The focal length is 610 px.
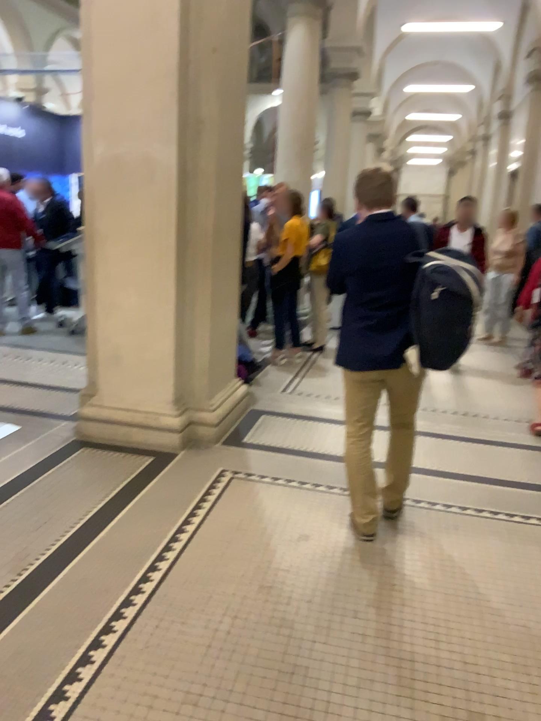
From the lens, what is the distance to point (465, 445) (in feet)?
13.7

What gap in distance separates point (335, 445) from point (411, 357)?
152cm

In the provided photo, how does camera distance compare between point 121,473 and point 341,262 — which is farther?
point 121,473

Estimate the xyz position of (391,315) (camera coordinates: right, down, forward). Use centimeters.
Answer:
(53, -19, 266)

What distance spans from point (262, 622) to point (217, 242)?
2349 mm

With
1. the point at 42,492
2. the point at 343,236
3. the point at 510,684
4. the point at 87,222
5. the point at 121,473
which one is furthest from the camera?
the point at 87,222

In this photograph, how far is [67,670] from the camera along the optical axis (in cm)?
199

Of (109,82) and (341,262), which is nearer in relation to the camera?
(341,262)

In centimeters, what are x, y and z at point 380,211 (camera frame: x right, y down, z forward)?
(48, -65, 267)

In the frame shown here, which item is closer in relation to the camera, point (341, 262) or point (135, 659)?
point (135, 659)

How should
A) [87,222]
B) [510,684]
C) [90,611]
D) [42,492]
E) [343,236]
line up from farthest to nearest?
[87,222]
[42,492]
[343,236]
[90,611]
[510,684]

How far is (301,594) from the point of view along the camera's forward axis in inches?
96.0

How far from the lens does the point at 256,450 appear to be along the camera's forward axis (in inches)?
152

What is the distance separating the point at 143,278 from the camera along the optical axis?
12.2 feet

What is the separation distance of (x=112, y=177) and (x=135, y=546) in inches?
84.9

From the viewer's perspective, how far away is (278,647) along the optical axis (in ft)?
7.02

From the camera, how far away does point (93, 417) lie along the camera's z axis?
3908 mm

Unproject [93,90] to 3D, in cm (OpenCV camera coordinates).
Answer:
(-105, -157, 354)

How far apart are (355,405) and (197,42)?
7.58ft

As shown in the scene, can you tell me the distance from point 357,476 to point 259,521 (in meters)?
0.56

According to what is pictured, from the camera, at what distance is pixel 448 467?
3.78 metres

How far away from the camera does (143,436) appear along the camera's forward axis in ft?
12.5

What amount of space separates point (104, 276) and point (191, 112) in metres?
1.11
